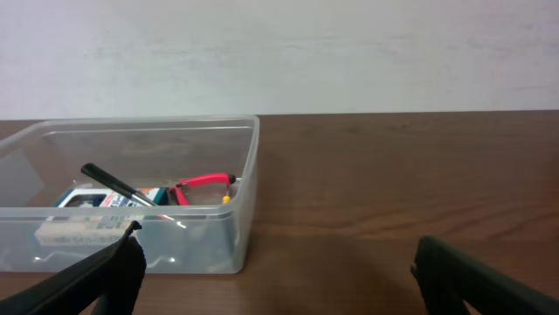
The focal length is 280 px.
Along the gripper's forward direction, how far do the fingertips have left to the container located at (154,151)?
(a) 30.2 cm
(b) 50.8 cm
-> a
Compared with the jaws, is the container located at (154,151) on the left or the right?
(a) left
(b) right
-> a
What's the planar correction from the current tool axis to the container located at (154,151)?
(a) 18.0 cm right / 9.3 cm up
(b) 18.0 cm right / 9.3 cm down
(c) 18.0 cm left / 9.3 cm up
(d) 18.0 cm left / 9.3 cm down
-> d
